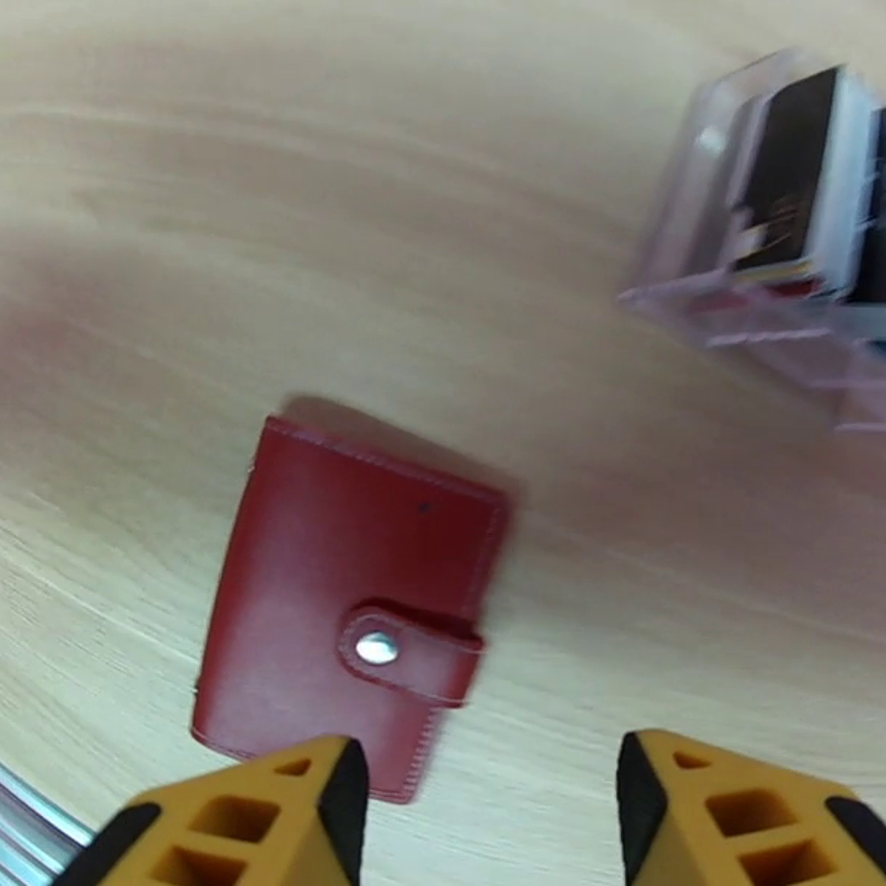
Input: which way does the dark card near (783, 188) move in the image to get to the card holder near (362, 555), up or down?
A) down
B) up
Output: A) down
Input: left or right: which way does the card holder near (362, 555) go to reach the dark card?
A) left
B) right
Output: B) right
